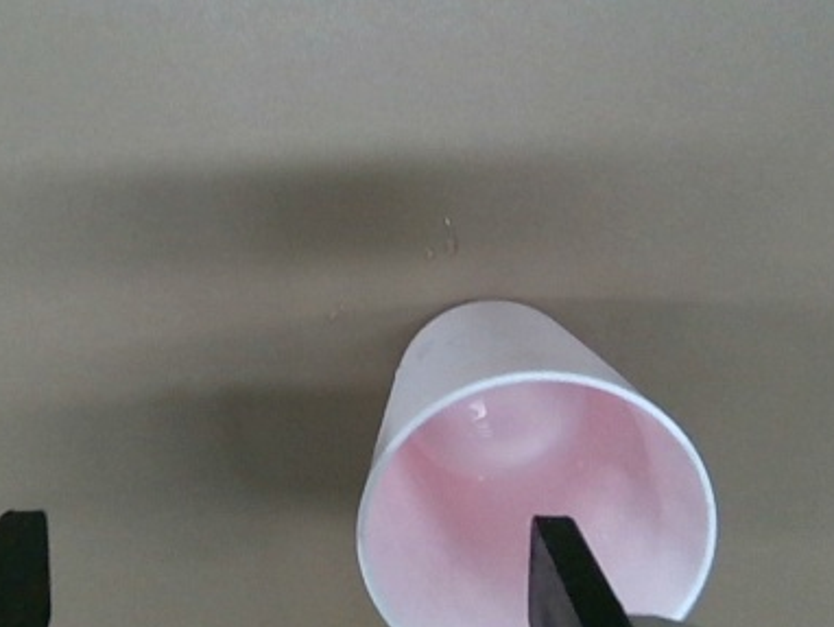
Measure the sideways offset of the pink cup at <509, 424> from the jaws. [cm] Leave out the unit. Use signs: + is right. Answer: 6.0
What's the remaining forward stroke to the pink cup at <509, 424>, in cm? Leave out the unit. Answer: 9.0
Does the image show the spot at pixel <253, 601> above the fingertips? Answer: no
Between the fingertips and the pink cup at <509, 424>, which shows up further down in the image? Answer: the fingertips
